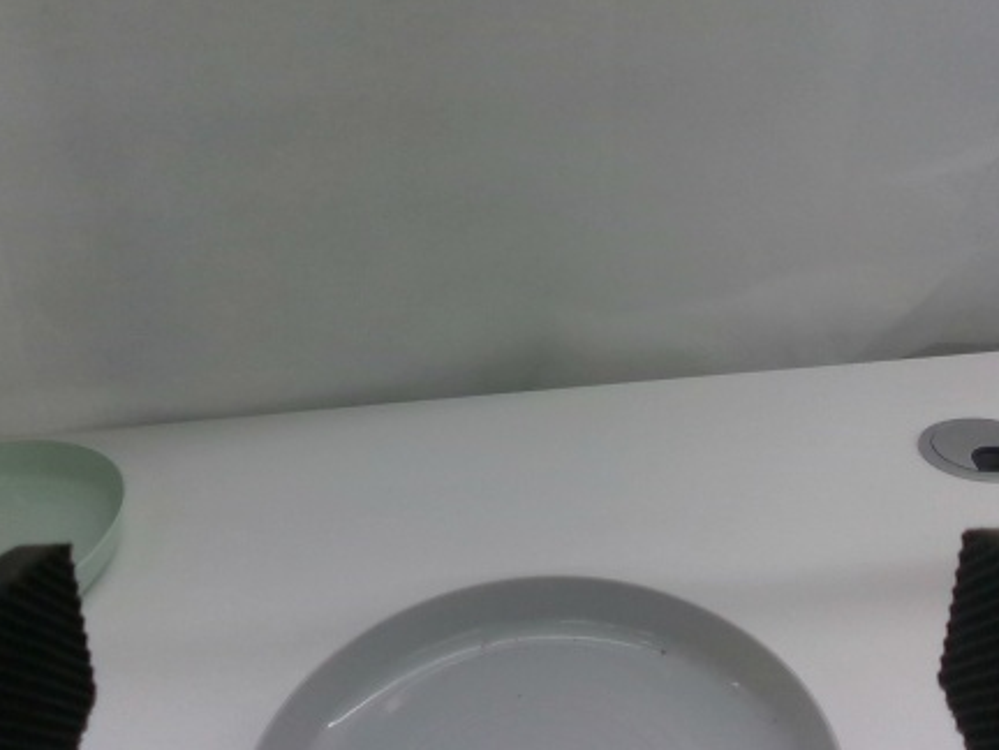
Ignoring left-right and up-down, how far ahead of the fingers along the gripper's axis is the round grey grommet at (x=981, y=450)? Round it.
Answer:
14 in
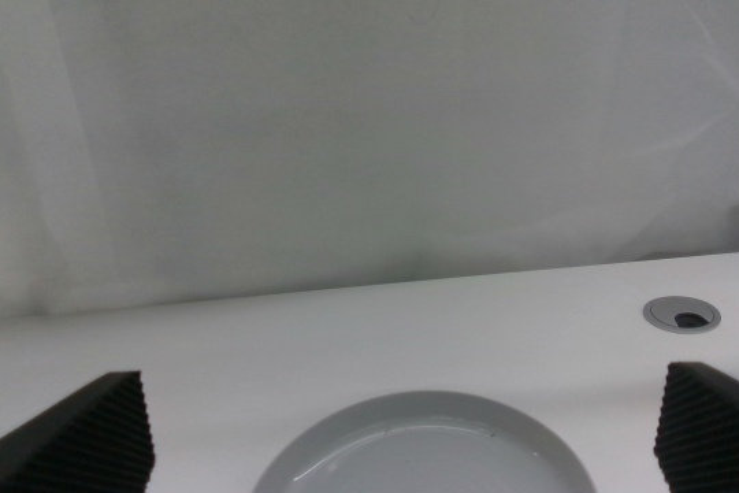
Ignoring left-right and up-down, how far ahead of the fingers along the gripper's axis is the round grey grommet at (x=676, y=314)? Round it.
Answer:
14 in
